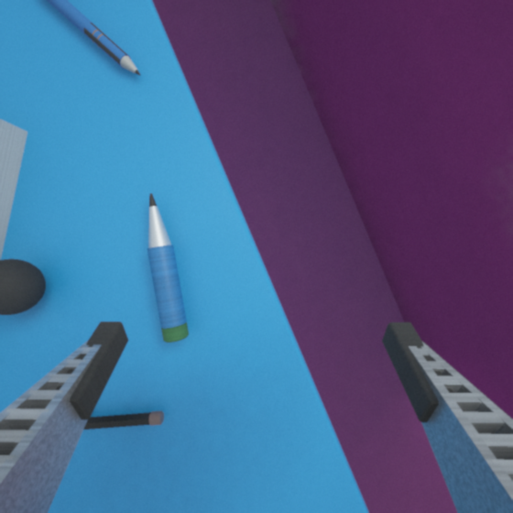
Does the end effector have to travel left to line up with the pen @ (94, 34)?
yes
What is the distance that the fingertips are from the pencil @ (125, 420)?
17.3 cm
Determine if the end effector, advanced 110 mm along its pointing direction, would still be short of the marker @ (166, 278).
no
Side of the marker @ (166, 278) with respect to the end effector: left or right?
left
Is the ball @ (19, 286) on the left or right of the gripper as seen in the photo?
left
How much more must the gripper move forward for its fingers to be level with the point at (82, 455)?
2.7 cm
